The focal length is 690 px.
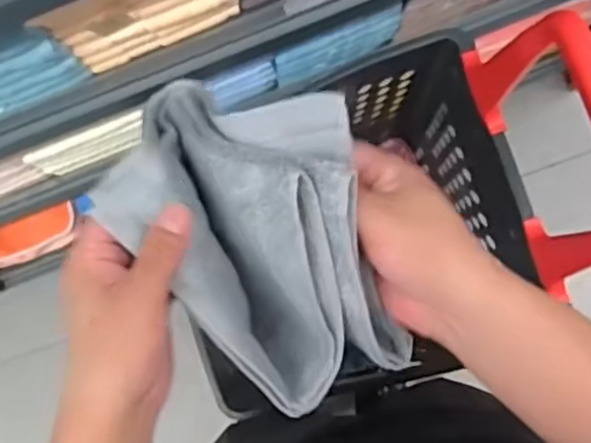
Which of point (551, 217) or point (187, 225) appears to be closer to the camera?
point (187, 225)

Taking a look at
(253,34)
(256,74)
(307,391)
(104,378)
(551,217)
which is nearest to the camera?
(104,378)

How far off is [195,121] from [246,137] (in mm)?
40

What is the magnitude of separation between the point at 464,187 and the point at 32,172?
65.1 cm

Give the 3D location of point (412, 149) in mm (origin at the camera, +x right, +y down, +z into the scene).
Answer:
(211, -130, 1252)

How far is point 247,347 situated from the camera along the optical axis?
0.420 metres

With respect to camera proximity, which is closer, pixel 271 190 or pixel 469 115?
pixel 271 190

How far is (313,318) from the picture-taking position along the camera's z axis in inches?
16.47

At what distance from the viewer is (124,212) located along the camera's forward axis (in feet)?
1.239

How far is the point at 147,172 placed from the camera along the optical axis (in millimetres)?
380

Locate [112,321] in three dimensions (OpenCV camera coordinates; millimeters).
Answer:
(-94, 51, 357)

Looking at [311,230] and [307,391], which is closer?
[311,230]

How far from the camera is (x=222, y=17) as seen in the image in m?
0.803

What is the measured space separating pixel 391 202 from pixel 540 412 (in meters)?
0.147

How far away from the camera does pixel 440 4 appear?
0.987 metres

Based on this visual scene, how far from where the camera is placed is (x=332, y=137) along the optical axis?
38.6cm

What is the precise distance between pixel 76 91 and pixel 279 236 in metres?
0.558

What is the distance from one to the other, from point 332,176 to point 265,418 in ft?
1.726

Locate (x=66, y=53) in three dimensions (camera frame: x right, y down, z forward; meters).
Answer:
(-0.247, -0.181, 0.746)

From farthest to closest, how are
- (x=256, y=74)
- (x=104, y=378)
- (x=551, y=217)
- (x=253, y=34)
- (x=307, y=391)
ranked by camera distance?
(x=551, y=217) > (x=256, y=74) > (x=253, y=34) > (x=307, y=391) > (x=104, y=378)

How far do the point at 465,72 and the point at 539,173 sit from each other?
0.802m

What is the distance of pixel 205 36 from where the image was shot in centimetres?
82.6

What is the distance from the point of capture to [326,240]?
38.1cm
